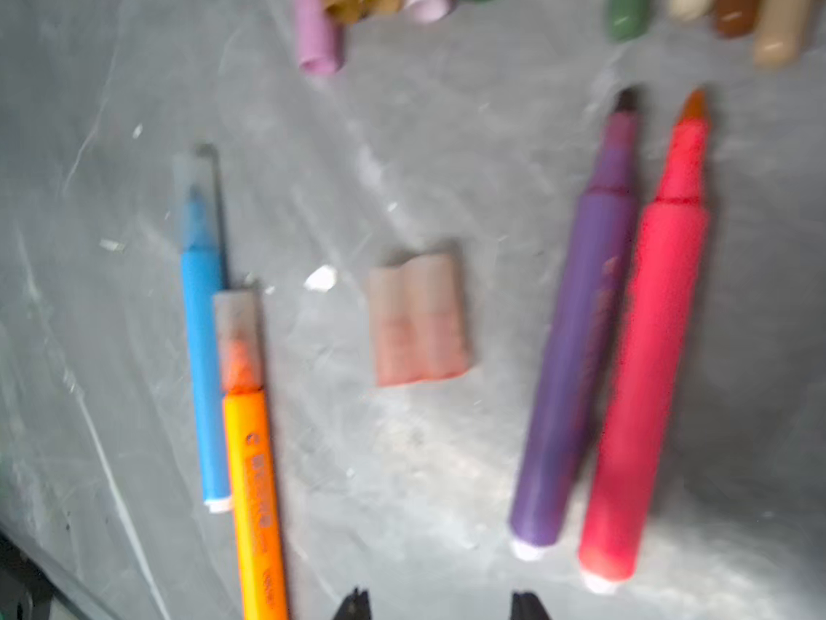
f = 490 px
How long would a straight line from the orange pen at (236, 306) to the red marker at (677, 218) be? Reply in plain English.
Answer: It comes to 0.153 m.
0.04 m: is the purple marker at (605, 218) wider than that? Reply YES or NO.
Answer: NO.
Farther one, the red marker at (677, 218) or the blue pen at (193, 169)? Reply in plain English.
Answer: The blue pen sits farther back.
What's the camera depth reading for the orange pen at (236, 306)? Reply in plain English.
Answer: It's 0.188 m away.
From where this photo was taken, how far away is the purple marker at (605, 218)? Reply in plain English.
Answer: It's about 0.127 m away.
